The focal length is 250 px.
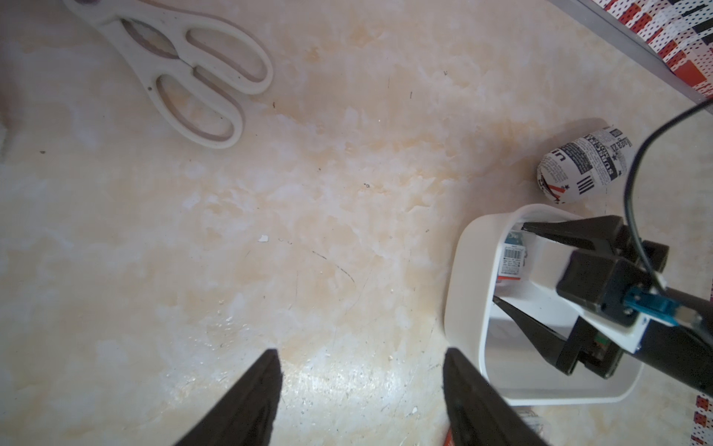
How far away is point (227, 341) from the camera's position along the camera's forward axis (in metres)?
0.20

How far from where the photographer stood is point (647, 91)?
37.6cm

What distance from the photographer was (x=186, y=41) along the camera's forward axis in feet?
0.58

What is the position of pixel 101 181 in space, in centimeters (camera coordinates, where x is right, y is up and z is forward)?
(-17.5, 2.4, 16.9)

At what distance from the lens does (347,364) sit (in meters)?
0.23

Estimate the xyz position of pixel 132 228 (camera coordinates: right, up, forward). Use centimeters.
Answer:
(-16.0, -0.5, 17.5)

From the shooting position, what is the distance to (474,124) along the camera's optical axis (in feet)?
0.89

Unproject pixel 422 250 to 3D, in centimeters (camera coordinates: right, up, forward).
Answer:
(6.3, -2.9, 25.4)

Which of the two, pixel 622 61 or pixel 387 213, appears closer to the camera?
pixel 387 213

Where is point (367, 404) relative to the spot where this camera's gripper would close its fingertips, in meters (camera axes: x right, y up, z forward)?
(0.007, -0.115, 0.145)

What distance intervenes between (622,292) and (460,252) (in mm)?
117

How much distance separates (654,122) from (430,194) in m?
0.42

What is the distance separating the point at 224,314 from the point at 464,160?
26.4 centimetres

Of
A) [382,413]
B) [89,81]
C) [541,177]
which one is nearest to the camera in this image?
[89,81]

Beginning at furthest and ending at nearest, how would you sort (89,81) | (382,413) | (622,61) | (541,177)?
(622,61) > (541,177) > (382,413) > (89,81)

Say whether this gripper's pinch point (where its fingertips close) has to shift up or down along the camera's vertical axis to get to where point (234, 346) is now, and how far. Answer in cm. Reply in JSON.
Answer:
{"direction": "down", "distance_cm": 4.4}

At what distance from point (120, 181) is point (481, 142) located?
320 mm

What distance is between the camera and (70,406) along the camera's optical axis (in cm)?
16.8

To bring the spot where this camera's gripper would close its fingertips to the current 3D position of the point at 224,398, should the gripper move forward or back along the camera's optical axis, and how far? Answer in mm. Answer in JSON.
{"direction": "back", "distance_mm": 25}

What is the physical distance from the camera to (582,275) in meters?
0.15

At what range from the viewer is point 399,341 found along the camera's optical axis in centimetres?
25.0

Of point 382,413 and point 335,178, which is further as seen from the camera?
point 382,413

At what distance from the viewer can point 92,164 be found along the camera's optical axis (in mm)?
167

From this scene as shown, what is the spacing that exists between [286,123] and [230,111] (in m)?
0.04

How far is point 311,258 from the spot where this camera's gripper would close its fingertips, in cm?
13.1

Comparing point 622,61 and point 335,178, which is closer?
point 335,178

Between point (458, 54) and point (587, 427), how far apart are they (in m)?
0.49
